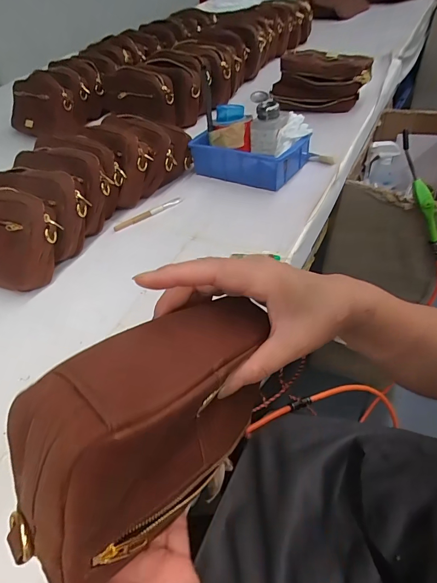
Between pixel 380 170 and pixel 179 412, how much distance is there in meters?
1.062

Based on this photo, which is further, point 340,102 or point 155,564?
point 340,102

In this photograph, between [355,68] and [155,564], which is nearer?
[155,564]

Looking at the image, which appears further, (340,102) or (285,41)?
(285,41)

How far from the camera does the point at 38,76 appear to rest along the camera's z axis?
3.098ft

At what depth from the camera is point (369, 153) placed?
1.018 meters

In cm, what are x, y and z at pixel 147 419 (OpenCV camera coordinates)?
(-3.3, 6.0, 17.5)

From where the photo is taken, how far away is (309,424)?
0.557 meters

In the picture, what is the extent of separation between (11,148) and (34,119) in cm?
15.2

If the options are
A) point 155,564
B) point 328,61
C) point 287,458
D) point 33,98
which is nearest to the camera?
point 155,564

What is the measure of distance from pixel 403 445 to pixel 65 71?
3.801ft

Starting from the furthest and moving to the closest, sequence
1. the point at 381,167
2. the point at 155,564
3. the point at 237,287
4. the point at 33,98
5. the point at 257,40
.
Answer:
the point at 257,40 → the point at 381,167 → the point at 33,98 → the point at 155,564 → the point at 237,287

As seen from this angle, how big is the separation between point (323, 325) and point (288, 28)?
1341 mm

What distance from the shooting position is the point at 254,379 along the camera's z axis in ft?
0.799

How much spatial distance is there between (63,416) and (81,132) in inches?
25.12

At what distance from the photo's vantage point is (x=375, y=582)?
0.367m

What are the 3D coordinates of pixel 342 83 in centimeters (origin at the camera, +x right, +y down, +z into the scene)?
(28.5, -47.9, 85.8)

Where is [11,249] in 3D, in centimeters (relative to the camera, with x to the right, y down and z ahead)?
(-28.6, -5.9, 51.7)

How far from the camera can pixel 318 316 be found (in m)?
0.252

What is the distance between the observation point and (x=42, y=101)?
91.6cm

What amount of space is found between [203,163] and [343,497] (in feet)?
1.924

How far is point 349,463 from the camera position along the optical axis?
0.474 metres

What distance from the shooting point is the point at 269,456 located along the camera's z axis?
0.511 meters
